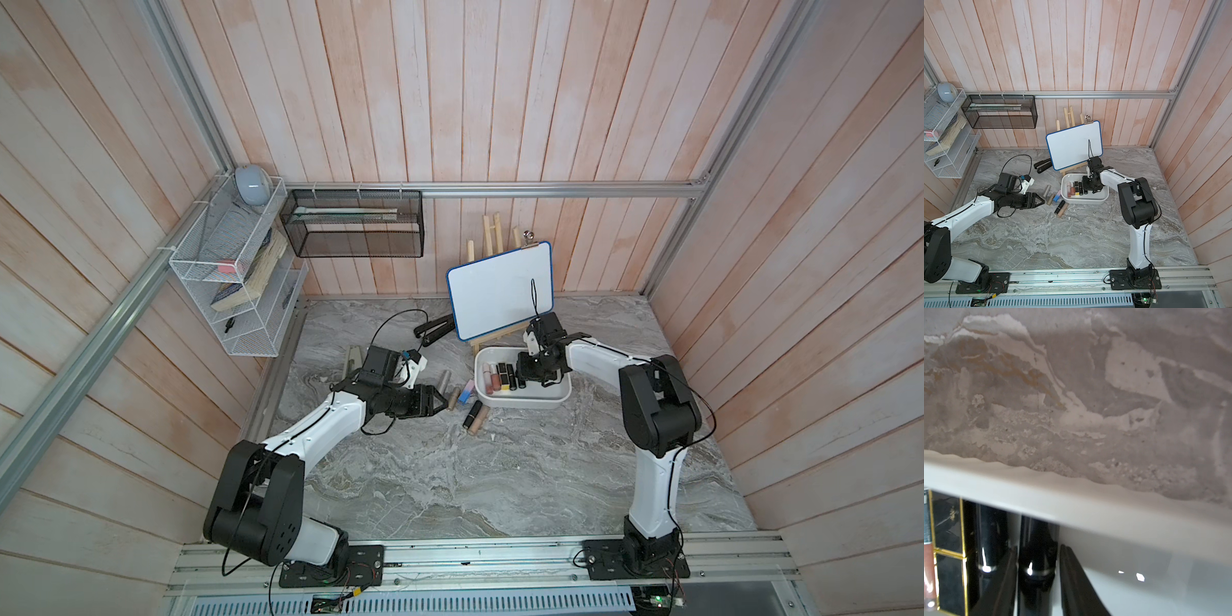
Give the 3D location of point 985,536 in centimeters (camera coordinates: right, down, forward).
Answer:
(-4.7, 3.6, 8.0)

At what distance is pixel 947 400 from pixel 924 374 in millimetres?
26

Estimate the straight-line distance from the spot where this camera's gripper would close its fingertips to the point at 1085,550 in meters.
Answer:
0.020

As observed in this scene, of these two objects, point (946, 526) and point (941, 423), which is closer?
point (946, 526)

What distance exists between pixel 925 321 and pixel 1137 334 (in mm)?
134

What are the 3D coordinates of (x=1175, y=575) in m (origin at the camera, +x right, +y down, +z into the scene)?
(0.045, 0.051, 0.096)

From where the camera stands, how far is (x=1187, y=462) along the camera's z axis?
0.309 ft

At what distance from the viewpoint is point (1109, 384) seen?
0.092 metres

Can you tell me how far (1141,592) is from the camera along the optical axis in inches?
3.89

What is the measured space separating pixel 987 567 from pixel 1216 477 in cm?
11.7

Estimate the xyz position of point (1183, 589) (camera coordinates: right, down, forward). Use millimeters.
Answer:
(49, 57, 96)

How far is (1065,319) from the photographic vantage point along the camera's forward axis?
3.55 inches

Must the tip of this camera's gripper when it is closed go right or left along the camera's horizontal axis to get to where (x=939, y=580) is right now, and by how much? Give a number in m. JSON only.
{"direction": "left", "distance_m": 0.065}

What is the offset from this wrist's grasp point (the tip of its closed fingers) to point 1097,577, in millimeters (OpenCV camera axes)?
(26, 10, 7)

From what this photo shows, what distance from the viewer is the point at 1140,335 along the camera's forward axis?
89 millimetres

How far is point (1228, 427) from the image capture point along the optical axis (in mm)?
91

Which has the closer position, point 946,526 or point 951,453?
point 946,526

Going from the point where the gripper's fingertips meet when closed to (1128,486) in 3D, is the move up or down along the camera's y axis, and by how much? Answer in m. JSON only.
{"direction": "up", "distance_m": 0.038}

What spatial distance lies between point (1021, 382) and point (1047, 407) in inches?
0.83

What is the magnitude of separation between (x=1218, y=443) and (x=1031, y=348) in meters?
0.101

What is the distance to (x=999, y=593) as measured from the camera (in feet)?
0.192

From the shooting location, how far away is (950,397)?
0.328ft

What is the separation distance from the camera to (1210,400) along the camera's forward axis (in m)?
0.091

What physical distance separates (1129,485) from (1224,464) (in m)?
0.040
